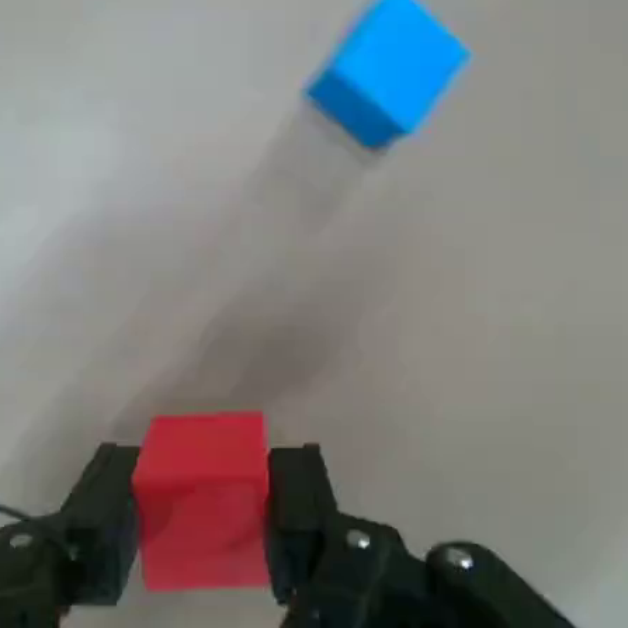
Q1. Would you mind estimating how wide the red magnetic block @ x=201, y=500 is in cm?
A1. 2.9 centimeters.

Q2. What does the red magnetic block @ x=201, y=500 measure lengthwise in cm?
A2. 4.4 centimeters.

